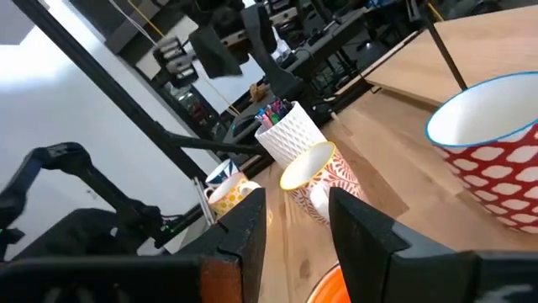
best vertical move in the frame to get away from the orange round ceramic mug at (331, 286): up
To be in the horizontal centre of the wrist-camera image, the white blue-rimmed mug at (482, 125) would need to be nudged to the left.
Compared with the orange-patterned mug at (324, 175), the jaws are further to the left in the image.
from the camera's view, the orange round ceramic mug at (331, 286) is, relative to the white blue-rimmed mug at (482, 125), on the left.
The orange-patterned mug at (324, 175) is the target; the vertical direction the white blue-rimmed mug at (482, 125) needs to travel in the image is down.
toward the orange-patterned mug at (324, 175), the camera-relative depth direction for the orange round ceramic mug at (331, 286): farther
